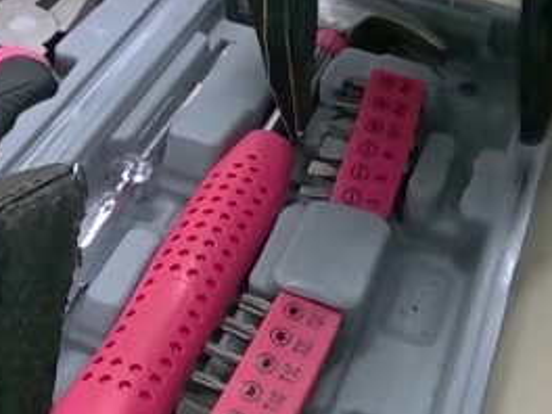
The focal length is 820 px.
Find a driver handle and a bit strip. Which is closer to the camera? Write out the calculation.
Driver handle: pixel (180, 289), depth ≈ 18.5 cm
Bit strip: pixel (369, 145), depth ≈ 22.4 cm
Compare the depths: 18.5 < 22.4
Answer: driver handle
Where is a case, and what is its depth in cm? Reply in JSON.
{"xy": [400, 375], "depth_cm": 18.8}
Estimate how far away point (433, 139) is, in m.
0.233
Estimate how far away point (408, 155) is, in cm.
22.5
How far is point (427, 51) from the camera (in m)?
0.263
